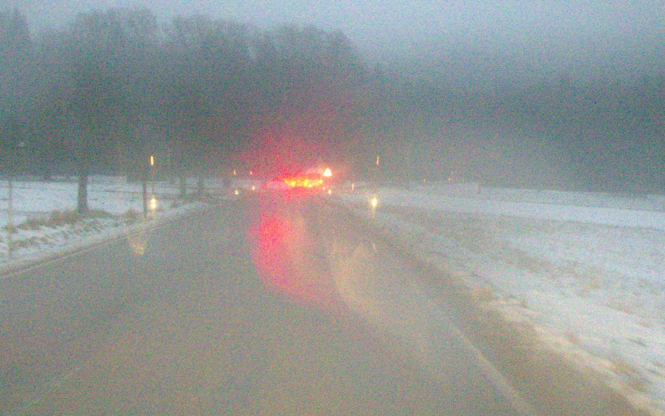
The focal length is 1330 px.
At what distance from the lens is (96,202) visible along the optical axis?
54905mm

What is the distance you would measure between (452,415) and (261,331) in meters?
4.94

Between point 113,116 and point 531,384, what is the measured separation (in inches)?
1769

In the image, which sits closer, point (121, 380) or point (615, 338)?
point (121, 380)

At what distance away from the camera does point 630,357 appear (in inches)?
488

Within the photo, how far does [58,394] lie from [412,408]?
250cm

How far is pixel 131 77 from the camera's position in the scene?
53922 mm

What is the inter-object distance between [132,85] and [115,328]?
40.8 meters

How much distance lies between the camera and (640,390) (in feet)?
31.2

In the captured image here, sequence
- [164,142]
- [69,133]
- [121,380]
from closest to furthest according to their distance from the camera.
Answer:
[121,380]
[164,142]
[69,133]

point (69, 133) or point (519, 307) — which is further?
point (69, 133)

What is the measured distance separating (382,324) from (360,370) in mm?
3457

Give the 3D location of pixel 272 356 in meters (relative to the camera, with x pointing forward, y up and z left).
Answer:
(11.19, -1.24, 0.50)

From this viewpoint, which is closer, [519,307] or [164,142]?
[519,307]

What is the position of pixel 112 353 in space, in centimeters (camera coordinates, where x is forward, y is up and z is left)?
(1177, -127, 193)

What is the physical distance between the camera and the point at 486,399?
9.34 meters

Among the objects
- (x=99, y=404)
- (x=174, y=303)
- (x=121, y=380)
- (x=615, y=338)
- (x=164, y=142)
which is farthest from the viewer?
(x=164, y=142)

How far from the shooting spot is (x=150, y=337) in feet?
42.3

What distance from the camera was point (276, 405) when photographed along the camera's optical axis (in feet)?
29.9

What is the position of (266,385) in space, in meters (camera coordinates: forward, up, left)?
(9.92, -1.30, 0.49)

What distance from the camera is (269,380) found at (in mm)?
10086

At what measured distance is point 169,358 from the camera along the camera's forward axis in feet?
37.0

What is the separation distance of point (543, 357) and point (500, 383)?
165cm
